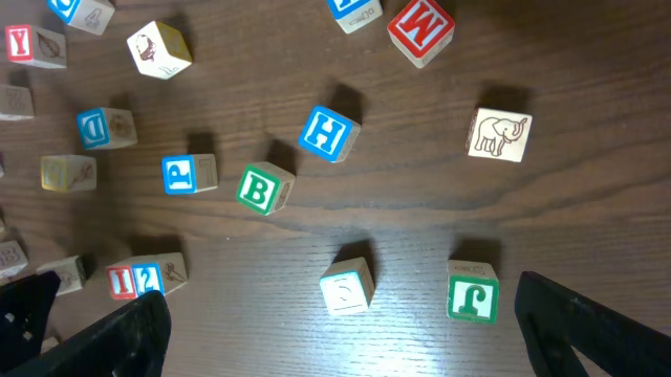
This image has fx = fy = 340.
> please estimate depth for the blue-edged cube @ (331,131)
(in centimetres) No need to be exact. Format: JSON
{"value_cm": 23}
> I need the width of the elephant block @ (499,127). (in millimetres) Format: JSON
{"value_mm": 32}
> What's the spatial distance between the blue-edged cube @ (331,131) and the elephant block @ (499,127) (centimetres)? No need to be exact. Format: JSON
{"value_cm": 10}
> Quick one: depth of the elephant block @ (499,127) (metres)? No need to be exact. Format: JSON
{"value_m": 0.20}
